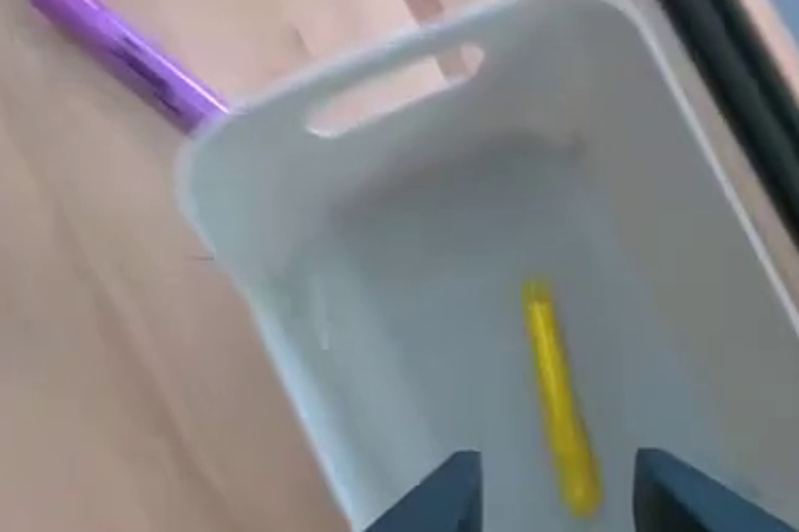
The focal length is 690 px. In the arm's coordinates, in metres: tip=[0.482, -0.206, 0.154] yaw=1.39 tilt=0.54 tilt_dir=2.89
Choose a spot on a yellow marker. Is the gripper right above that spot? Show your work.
Yellow marker: at (556, 401)
Spot straight below the gripper: (512, 479)
Error right in the image: about 0.015 m
Error up in the image: about 0.028 m
Image right, in the arm's axes = (cos(yaw), sin(yaw)) = (cos(1.39), sin(1.39)) = (0.180, 0.984)
Image up, in the arm's axes = (-sin(yaw), cos(yaw)) = (-0.984, 0.180)
Move = error right * image right + error up * image up = 0.015 * (0.180, 0.984) + 0.028 * (-0.984, 0.180) = (-0.025, 0.020) m
Goal = tip + move = (0.482, -0.206) + (-0.025, 0.020) = (0.457, -0.186) m
Length of the move = sqrt((-0.025)^2 + 0.020^2) = 0.032 m
Lined up (within 0.02 m)? 0.032 >= 0.02, so no
